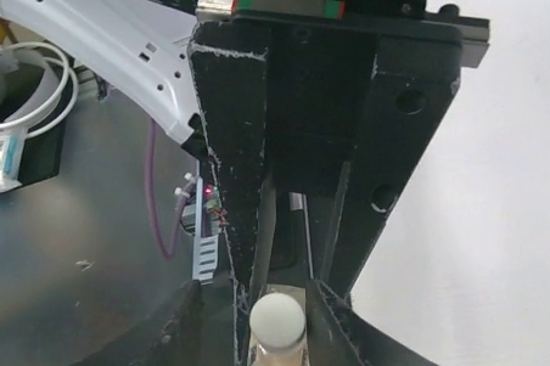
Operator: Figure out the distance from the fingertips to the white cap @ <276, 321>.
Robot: The gap is 2.0cm.
